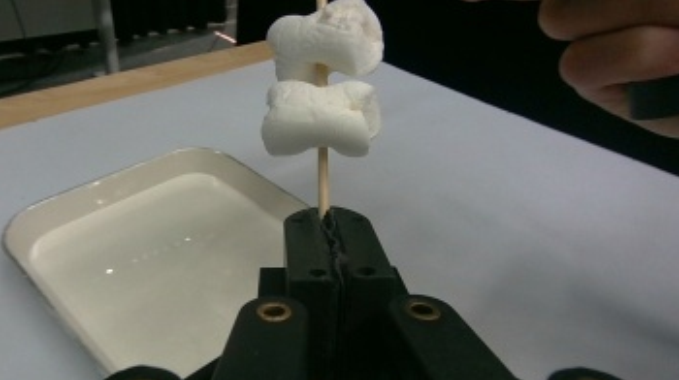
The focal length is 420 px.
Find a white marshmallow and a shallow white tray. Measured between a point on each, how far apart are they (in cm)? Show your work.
White marshmallow: at (319, 117), depth: about 9.4 cm
Shallow white tray: at (142, 251), depth: about 24.6 cm
Difference in the image plane: about 9.8 cm
Depth difference = 24.6 - 9.4 = 15.2 cm
Distance = sqrt(difference in the image plane^2 + depth difference^2) = sqrt(9.8^2 + 15.2^2) = 18.1 cm
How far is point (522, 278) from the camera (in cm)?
26.9
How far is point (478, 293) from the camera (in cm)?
25.3
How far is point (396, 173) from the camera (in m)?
0.34
